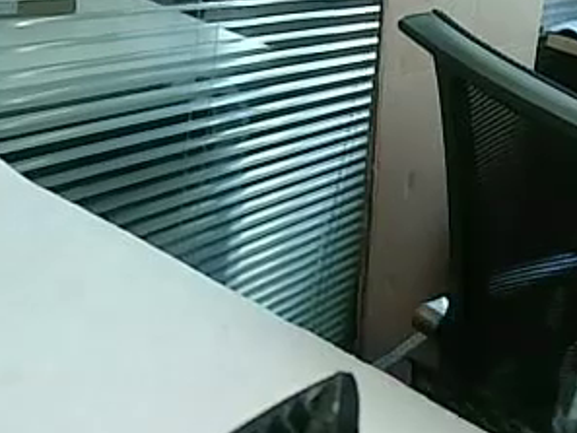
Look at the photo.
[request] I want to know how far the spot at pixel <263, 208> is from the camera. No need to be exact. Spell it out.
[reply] One hundred seventeen centimetres.
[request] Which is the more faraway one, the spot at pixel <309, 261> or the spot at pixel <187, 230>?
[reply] The spot at pixel <309, 261>.
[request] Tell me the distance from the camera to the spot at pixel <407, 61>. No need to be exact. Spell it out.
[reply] One hundred eighteen centimetres.
